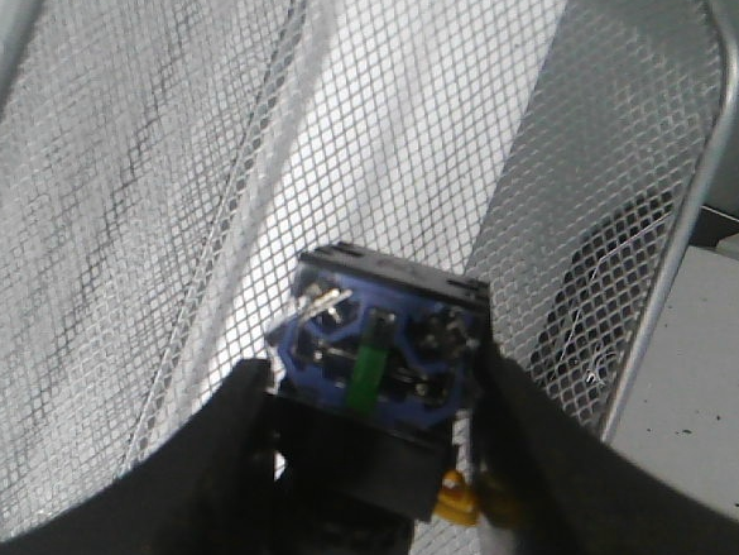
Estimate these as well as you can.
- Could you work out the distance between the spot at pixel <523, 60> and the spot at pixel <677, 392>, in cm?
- ~64.1 cm
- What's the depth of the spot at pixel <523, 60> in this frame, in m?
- Looks like 0.254 m.
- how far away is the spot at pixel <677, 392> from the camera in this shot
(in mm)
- It's about 764 mm away.
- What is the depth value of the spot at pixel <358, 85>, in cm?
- Around 25.8 cm.
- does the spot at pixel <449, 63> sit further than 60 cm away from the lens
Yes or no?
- no
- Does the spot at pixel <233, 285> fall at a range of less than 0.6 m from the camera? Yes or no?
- yes
